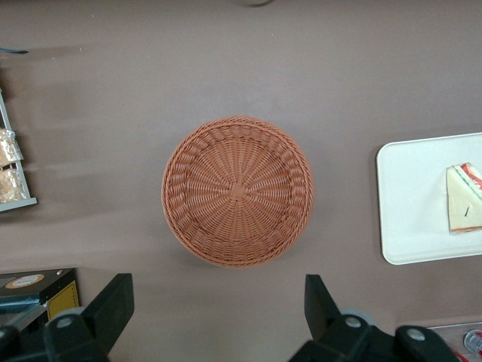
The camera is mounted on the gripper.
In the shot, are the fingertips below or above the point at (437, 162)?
below
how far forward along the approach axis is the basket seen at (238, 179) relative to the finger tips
roughly 44 centimetres
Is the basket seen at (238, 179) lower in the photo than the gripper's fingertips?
no
